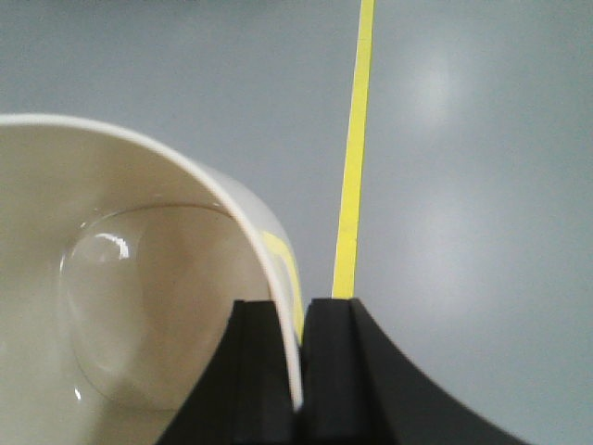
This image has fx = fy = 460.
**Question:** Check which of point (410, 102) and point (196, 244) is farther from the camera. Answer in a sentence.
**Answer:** The more distant is point (410, 102).

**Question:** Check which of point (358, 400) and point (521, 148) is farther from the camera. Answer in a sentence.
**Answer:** The more distant is point (521, 148).

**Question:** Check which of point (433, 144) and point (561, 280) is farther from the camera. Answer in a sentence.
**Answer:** The more distant is point (433, 144).

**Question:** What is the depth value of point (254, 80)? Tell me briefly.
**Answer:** Around 1.84m.

